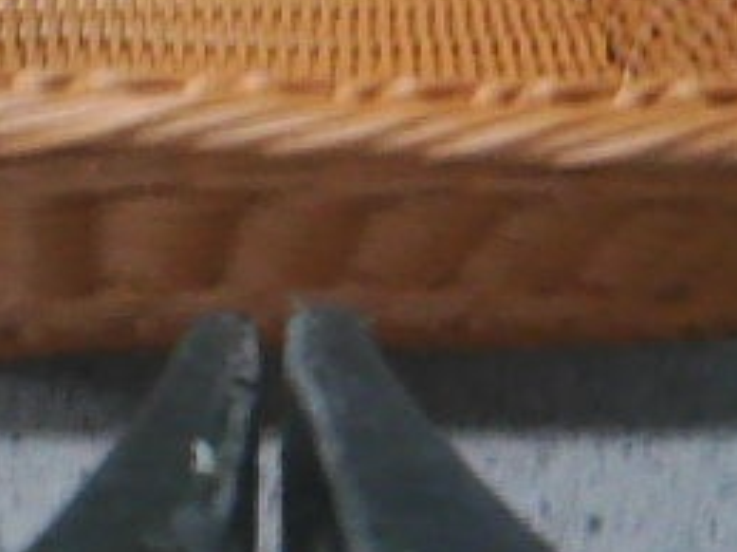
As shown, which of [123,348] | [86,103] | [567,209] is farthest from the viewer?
[123,348]

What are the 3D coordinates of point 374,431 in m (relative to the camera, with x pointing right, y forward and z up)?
(0.000, 0.090, -0.009)

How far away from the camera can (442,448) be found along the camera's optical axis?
0.09m

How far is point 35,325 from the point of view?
0.802ft

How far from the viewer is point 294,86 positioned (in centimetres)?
20.5

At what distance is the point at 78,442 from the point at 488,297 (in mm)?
75

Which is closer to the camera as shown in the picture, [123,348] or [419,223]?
[419,223]

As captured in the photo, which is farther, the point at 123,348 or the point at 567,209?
the point at 123,348

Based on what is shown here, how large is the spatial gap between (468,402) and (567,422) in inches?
0.69

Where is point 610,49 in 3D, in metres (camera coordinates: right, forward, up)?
(0.063, 0.363, 0.058)

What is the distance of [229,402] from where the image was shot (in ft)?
0.30

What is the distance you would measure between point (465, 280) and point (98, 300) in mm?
63

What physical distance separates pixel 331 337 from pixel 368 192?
112 mm

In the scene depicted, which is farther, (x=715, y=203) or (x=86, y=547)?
(x=715, y=203)

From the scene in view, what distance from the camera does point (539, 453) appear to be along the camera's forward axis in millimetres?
248

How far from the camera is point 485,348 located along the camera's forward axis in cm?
26.8

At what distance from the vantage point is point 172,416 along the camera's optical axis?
9.0cm

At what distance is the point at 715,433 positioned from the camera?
25.7 cm

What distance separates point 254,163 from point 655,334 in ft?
0.32

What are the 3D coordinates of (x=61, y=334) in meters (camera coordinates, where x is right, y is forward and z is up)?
(-0.054, 0.247, -0.010)

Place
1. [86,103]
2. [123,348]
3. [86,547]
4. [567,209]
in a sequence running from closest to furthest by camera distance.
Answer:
[86,547], [86,103], [567,209], [123,348]

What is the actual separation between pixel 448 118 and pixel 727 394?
0.09m

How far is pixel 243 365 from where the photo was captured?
0.10 m
